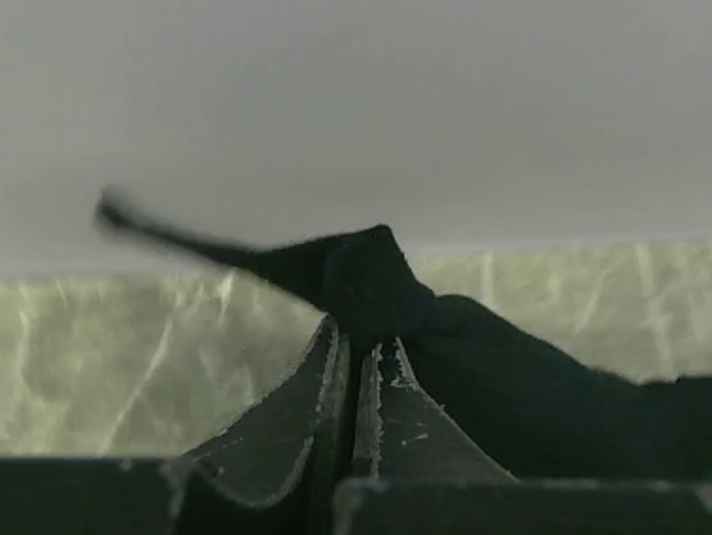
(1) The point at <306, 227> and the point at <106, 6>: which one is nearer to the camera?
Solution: Of the point at <106, 6> and the point at <306, 227>, the one nearer the lens is the point at <106, 6>.
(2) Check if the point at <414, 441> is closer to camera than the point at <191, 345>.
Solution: Yep
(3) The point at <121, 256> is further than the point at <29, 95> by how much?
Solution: The depth gap between the point at <29, 95> and the farther point at <121, 256> is 4.9 inches.
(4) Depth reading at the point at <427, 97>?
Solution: The distance from the camera to the point at <427, 97> is 13.1 inches.
